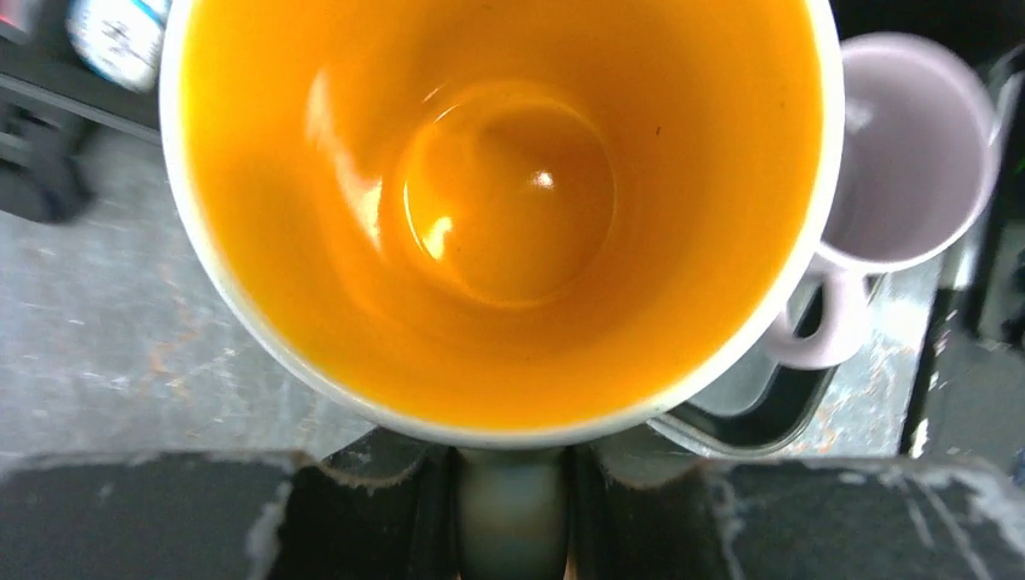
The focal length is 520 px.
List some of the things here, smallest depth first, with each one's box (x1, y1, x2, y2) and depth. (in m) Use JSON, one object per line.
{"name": "white container", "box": [66, 0, 170, 93], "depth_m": 0.225}
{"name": "pale pink mug", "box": [765, 33, 1001, 369], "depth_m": 0.230}
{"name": "black plastic part", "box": [0, 102, 91, 224], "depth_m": 0.245}
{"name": "black plastic part", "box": [901, 290, 1025, 474], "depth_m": 0.292}

